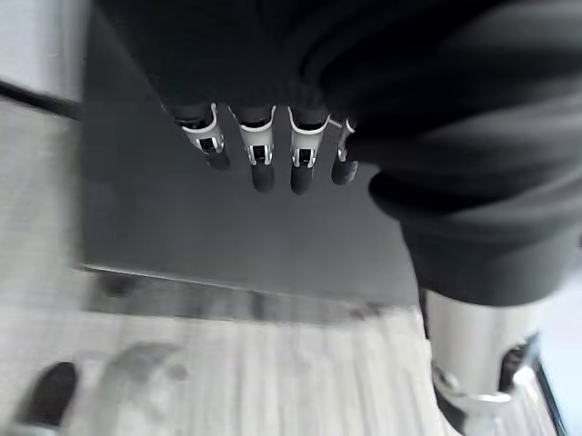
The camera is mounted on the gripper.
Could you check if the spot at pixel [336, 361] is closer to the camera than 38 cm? Nope
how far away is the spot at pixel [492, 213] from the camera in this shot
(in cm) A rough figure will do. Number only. 6
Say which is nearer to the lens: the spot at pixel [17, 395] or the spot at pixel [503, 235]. spot at pixel [503, 235]
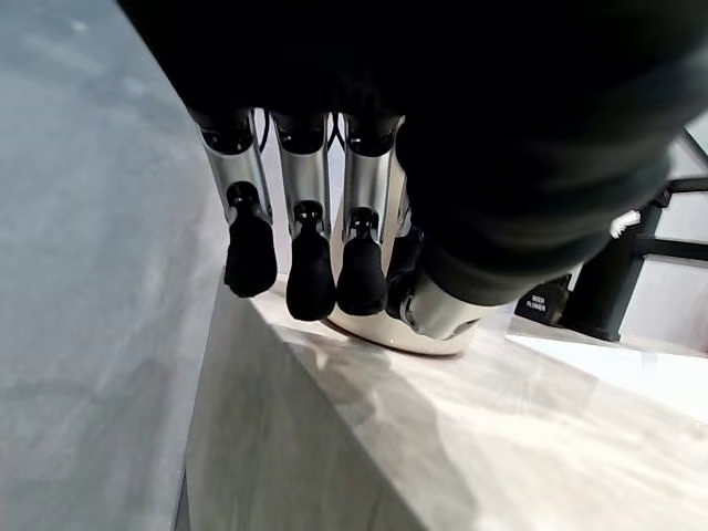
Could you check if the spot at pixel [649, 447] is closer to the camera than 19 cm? Yep
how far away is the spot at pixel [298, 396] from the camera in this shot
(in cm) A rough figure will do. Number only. 11
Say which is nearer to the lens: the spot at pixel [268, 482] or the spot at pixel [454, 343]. spot at pixel [268, 482]
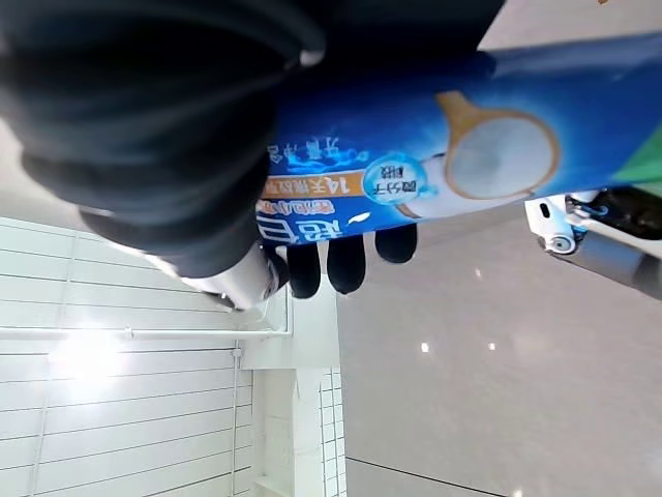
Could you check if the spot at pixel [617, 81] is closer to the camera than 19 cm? Yep
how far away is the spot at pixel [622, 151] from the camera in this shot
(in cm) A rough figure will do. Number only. 10
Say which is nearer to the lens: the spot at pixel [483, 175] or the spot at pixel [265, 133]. spot at pixel [265, 133]
